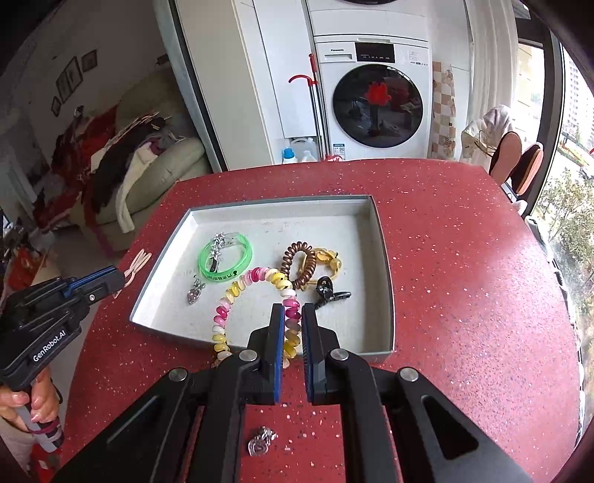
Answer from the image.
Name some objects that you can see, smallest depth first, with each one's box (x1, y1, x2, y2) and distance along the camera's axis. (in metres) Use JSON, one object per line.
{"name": "silver charm", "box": [248, 427, 278, 457], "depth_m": 0.147}
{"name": "white tray", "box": [130, 195, 395, 362], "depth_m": 0.212}
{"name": "black hair claw clip", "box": [314, 276, 352, 310], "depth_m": 0.227}
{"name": "brown spiral hair tie", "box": [280, 242, 317, 290], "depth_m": 0.248}
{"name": "silver charm", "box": [187, 275, 206, 304], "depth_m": 0.266}
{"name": "green bracelet", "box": [198, 233, 252, 282], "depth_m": 0.277}
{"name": "white washing machine", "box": [314, 35, 433, 161], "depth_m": 0.880}

